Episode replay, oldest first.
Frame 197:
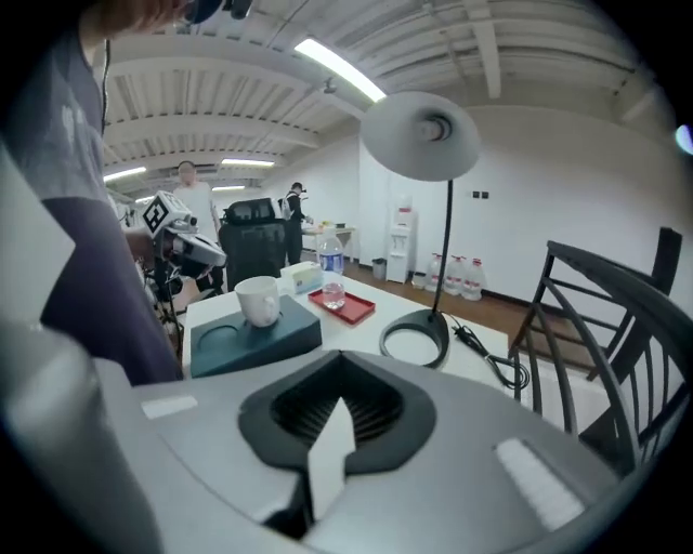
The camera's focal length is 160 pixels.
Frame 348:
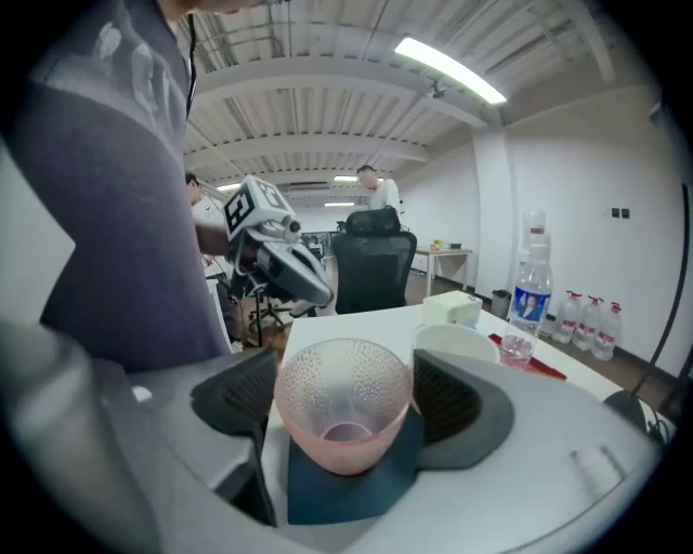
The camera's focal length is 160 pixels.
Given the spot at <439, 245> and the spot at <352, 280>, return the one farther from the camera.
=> the spot at <439, 245>
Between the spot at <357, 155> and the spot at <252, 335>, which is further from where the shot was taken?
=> the spot at <357, 155>
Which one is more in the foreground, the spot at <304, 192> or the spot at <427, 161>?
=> the spot at <427, 161>
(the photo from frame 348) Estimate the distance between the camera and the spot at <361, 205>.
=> 194.0 inches
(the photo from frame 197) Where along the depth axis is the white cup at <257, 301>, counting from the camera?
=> 10.4 inches
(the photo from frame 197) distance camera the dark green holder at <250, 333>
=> 10.5 inches
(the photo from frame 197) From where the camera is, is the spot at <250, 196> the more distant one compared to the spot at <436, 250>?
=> yes
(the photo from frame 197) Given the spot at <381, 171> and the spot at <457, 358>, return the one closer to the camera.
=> the spot at <457, 358>
